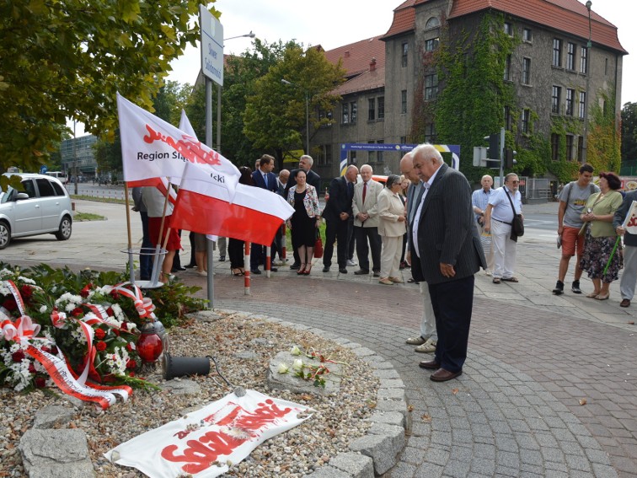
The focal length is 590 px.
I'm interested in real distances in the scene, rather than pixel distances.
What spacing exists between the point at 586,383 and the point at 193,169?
399 centimetres

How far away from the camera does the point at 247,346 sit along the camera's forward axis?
5377mm

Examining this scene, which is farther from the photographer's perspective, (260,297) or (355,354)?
(260,297)

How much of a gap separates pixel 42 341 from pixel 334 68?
55237 millimetres

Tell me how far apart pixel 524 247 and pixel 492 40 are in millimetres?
30064

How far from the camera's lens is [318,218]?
11.1 m

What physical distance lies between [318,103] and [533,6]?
20.2 m

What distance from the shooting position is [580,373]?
18.3 feet

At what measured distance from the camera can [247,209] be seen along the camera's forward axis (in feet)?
19.2

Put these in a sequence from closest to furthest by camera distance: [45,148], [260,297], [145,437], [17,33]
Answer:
[145,437], [17,33], [45,148], [260,297]

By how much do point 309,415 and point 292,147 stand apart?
56506 millimetres

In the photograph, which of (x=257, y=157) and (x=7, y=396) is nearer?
(x=7, y=396)

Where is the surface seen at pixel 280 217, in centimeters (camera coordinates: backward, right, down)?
(-603, -39, -21)

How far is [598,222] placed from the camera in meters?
9.36

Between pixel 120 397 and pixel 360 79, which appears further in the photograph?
pixel 360 79

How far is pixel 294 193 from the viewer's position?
1098 cm

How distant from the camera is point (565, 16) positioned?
50.3 m

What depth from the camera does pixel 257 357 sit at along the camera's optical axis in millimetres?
5064

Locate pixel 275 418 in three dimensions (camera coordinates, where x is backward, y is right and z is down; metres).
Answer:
(-3.87, -0.28, 1.17)

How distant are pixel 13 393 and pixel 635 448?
4.13m

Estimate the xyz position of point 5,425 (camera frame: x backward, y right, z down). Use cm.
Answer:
(-338, -180, 107)

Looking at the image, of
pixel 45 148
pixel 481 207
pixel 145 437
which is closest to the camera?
pixel 145 437

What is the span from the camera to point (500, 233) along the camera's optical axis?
35.5ft
